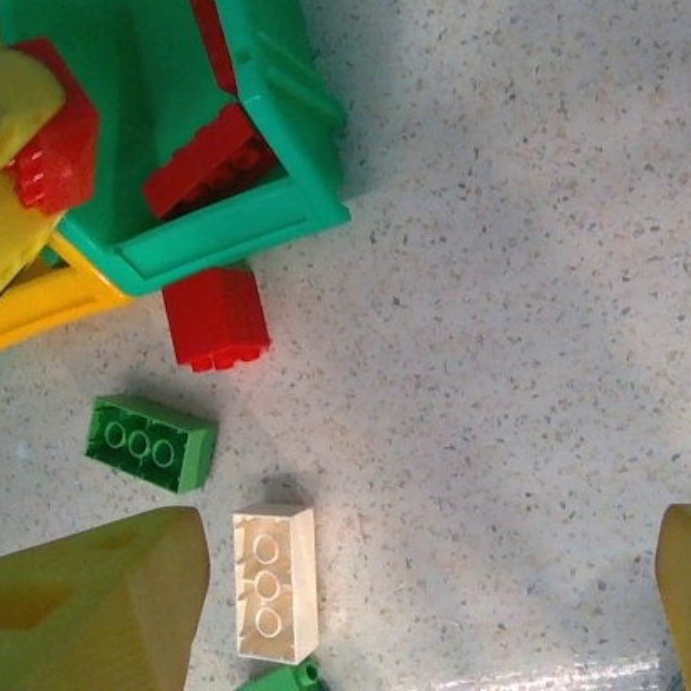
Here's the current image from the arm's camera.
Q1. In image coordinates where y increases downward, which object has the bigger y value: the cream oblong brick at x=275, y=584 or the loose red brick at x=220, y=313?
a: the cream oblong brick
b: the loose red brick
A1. a

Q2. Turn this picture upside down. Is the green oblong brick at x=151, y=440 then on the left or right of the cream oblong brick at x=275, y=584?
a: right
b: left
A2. a

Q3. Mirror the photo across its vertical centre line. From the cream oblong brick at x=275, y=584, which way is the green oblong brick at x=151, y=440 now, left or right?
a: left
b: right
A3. b

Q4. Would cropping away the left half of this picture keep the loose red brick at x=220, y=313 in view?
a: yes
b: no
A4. b

